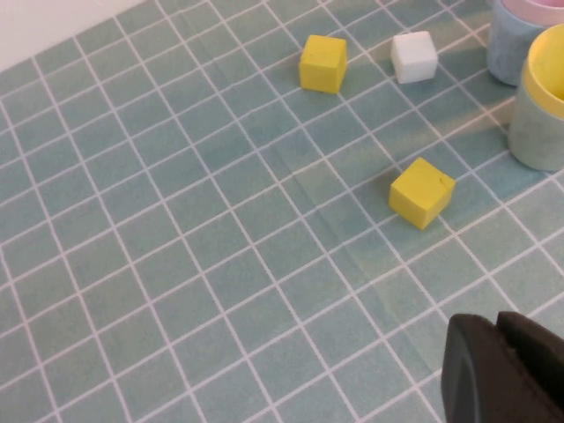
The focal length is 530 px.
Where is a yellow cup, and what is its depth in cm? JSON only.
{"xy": [543, 70], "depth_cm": 41.3}
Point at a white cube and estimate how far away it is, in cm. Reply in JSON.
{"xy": [414, 53], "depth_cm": 48.5}
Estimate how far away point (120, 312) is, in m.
0.44
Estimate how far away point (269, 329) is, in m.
0.42
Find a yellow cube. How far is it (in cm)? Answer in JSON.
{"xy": [421, 191], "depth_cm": 41.4}
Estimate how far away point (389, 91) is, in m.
0.51
